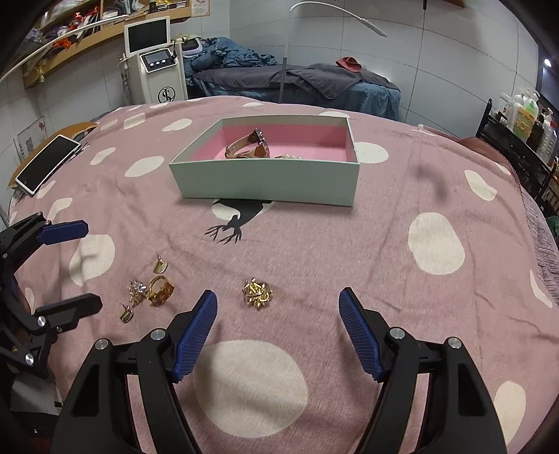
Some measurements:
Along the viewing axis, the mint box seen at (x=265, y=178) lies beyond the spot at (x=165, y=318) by 0.067 m.
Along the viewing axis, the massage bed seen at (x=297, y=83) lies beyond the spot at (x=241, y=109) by 0.305 m.
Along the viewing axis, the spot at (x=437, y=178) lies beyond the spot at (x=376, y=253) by 0.063 m.
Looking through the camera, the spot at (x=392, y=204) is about 0.200 m away.
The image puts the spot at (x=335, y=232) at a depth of 0.182 m.
